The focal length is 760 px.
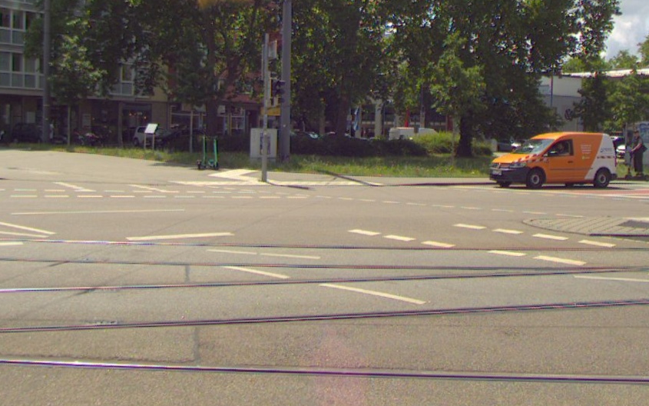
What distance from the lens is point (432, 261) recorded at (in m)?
9.00

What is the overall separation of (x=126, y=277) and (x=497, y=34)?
43594 mm

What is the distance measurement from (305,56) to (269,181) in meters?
27.8

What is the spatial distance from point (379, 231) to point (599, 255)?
10.8 feet

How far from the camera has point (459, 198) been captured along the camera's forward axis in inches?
700

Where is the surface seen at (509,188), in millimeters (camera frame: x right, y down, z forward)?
(5186, -389, 21389)

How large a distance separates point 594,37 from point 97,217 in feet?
124

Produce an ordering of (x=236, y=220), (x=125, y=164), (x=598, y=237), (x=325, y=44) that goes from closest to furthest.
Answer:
(x=598, y=237)
(x=236, y=220)
(x=125, y=164)
(x=325, y=44)

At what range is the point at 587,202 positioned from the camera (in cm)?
1656

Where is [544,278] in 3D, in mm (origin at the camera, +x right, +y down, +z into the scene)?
(2271, 746, 7910)

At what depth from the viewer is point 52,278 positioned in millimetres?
7465

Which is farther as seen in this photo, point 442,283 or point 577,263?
point 577,263

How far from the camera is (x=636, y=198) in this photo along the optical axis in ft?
59.3

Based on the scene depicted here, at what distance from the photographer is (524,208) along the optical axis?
1472 cm

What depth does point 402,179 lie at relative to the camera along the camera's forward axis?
2540 centimetres

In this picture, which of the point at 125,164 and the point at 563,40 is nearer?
the point at 125,164

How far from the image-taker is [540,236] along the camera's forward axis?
36.6ft

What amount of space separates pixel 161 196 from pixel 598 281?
10.8 m

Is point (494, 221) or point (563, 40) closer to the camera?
point (494, 221)

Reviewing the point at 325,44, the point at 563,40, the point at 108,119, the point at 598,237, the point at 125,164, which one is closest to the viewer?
the point at 598,237

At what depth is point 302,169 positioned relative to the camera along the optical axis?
89.4 ft

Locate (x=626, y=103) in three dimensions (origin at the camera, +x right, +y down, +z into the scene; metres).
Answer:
(13.87, -4.40, 34.86)

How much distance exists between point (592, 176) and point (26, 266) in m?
21.0
